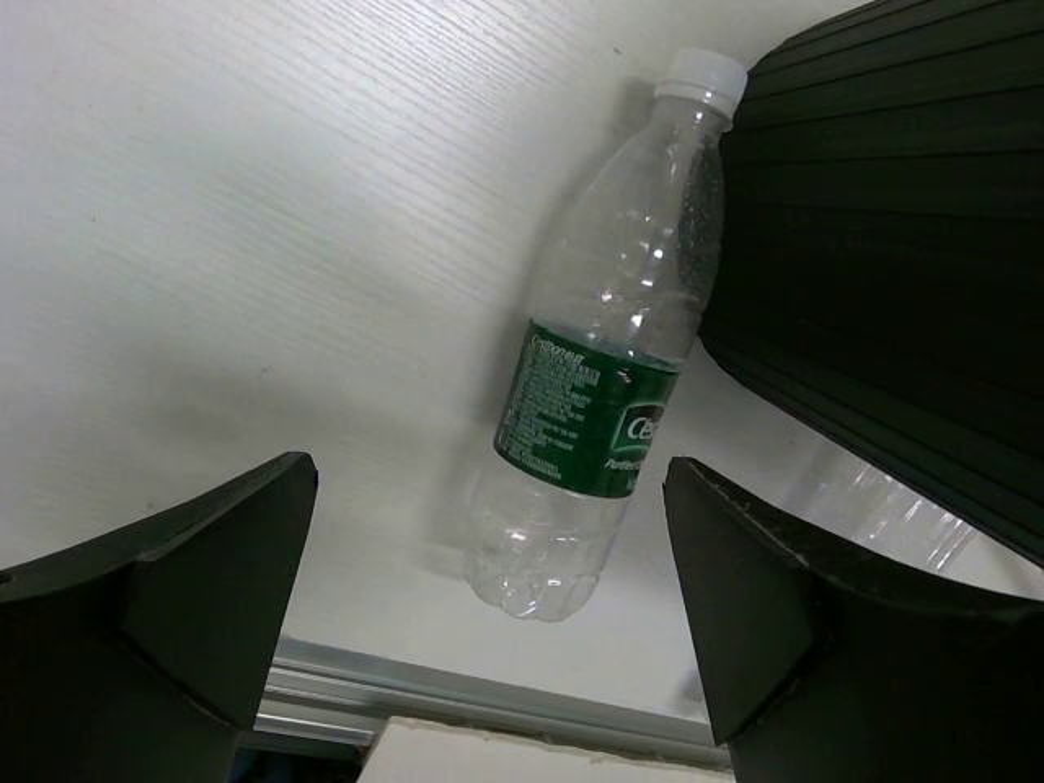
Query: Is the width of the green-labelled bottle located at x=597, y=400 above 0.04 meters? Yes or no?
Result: Yes.
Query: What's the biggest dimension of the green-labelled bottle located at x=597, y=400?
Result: About 0.227 meters.
